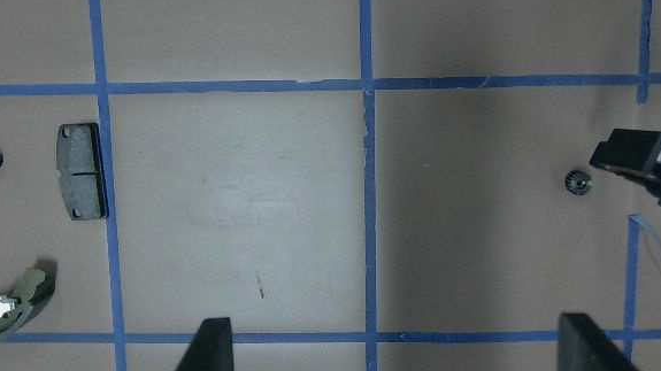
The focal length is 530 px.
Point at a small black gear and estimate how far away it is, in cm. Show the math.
Location: (578, 182)
Opposite edges: (565, 176), (590, 189)
Apparent span = sqrt((590 - 565)^2 + (189 - 176)^2) = 28 px
Physical span: about 2.4 cm
Depth = focal length * physical span / apparent span = 530 * 2.4 / 28 = 45.4 cm
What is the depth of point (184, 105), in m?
0.481
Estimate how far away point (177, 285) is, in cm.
50.3
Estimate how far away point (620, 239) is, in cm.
48.8
